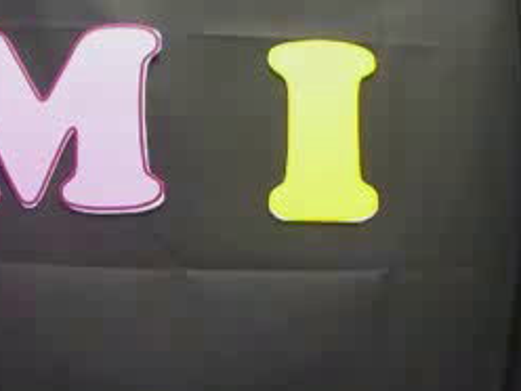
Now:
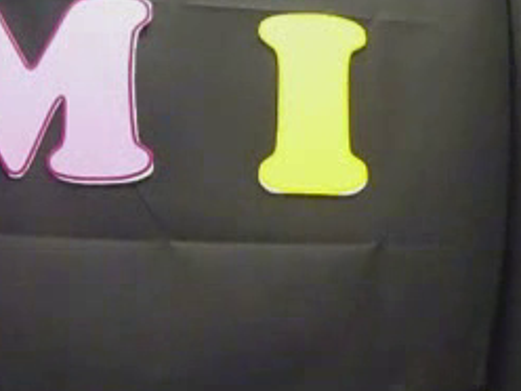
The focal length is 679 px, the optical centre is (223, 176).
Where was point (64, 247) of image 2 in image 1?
[78, 274]
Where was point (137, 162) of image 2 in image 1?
[148, 192]
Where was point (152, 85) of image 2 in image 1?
[162, 115]
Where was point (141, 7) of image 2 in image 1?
[151, 37]
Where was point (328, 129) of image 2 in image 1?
[338, 156]
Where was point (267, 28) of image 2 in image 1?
[276, 56]
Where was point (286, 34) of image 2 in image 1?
[295, 62]
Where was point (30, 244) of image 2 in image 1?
[45, 272]
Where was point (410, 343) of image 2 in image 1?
[424, 367]
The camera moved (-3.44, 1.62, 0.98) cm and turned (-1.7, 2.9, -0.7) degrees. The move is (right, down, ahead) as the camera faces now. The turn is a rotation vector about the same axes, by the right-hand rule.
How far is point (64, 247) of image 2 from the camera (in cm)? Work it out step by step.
In image 1: (78, 274)
Lens distortion: too large to triangulate
Depth ≈ 95.9 cm
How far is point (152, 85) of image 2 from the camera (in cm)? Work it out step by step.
In image 1: (162, 115)
Lens distortion: too large to triangulate
Depth ≈ 99.1 cm
